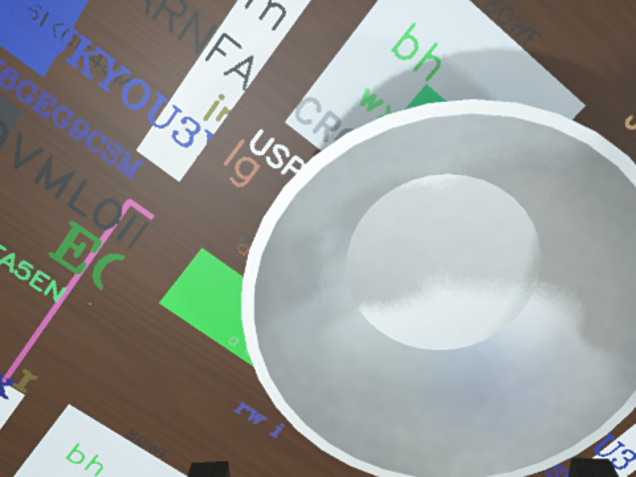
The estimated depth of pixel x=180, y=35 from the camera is 16.4 cm.
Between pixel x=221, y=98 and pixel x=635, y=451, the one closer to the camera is pixel x=221, y=98.
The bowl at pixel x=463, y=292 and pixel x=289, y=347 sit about 5.5 cm from each other.
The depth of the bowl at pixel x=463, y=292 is 18.3 cm.
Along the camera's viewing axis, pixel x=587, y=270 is 16.9 cm out.
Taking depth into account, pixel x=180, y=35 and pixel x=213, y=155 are 3.4 cm apart.
